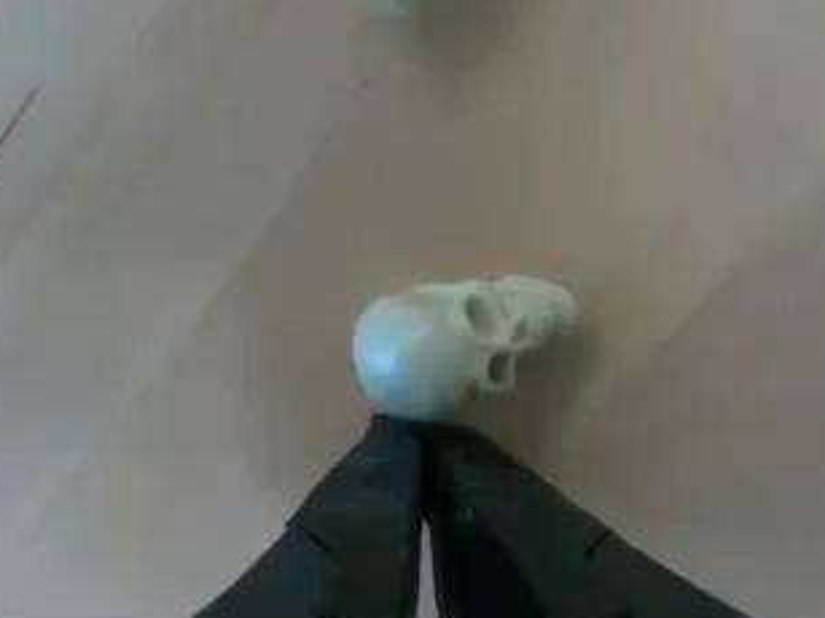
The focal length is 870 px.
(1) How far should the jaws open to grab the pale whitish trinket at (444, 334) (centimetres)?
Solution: About 1.2 centimetres
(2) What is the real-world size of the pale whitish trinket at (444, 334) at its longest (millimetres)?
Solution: About 23 millimetres
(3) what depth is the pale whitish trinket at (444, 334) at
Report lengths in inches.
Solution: About 3.6 inches
